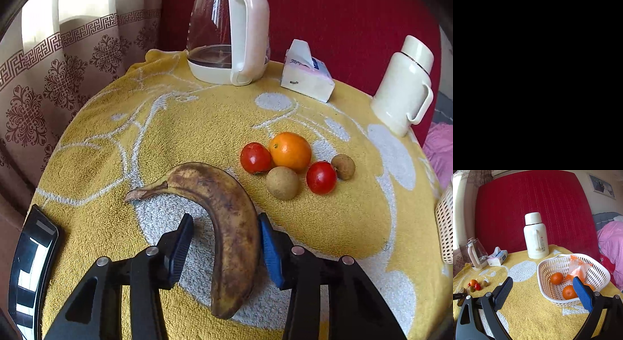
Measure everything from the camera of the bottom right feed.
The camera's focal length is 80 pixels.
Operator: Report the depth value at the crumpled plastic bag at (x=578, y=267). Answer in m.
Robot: ~0.20 metres
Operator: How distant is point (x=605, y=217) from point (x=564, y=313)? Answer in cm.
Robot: ~180 centimetres
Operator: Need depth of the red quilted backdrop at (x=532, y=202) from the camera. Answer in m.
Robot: ~0.86 metres
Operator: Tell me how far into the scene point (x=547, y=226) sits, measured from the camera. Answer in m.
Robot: ~0.91 metres
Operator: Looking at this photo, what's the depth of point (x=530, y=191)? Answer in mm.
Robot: ~828 millimetres
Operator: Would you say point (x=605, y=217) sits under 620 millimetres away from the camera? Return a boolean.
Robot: False
